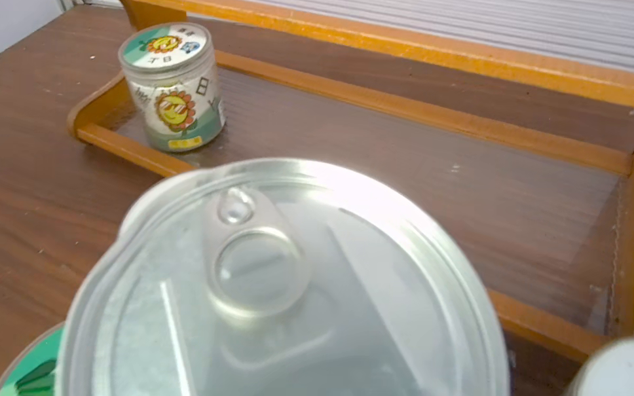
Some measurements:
Work out how far the point at 158,330 is from the camera's viewpoint. Give it in cm. Roughly is fine.
=> 8 centimeters.
Let me check the distance from the point at 178,347 to the point at 463,290. Give it in cm. Roughly is fine.
=> 5 centimeters.
depth of the point at 465,347
Give it in cm. Roughly is fine.
=> 9 centimeters.
Ranking the point at 608,224 and the point at 48,90 by distance from the camera, which comes out farther?
=> The point at 48,90.
i need the depth for the point at 28,133
Give it in cm. Roughly is fine.
=> 47 centimeters.
Let me check the distance from the point at 48,90 to the point at 158,330. Give it in cm. Roughly is fine.
=> 58 centimeters.
The point at 608,224 to the point at 465,347, how far, in cm? Roughly is fine.
=> 34 centimeters.
